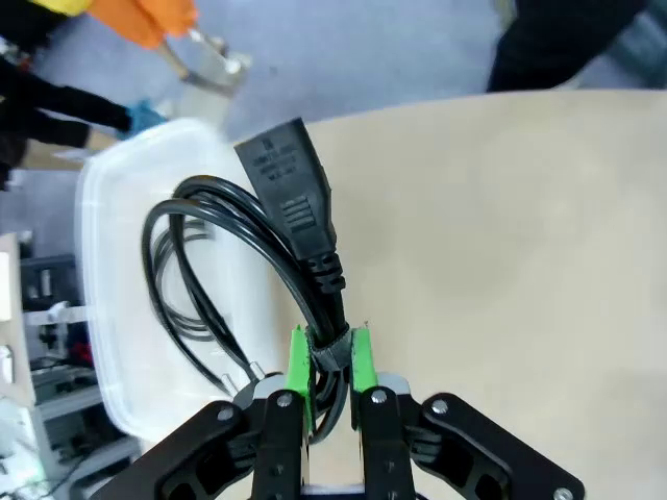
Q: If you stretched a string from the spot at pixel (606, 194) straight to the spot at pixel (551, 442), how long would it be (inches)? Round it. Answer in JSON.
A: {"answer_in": 11}
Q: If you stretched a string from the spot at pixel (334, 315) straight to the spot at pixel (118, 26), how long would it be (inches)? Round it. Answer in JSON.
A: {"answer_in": 58}
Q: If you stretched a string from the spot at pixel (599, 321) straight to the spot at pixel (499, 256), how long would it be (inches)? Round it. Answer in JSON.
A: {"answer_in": 5}
